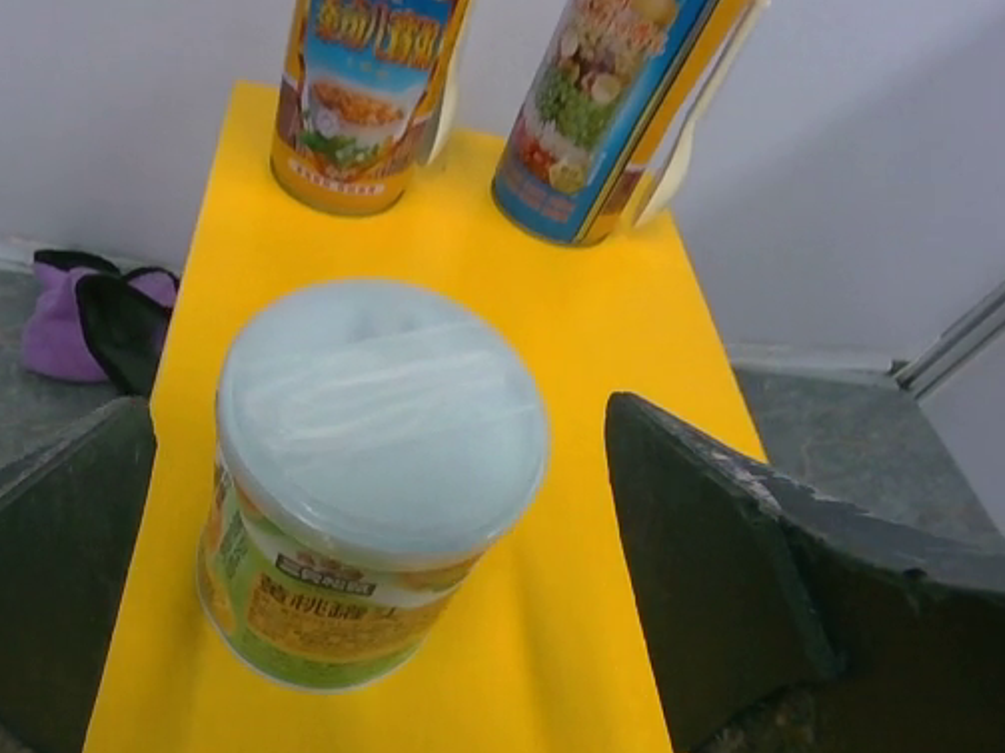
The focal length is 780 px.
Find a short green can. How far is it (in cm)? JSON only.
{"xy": [376, 492], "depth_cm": 15.5}
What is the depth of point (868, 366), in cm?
95.0
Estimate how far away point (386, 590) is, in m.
0.164
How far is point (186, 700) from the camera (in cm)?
19.7
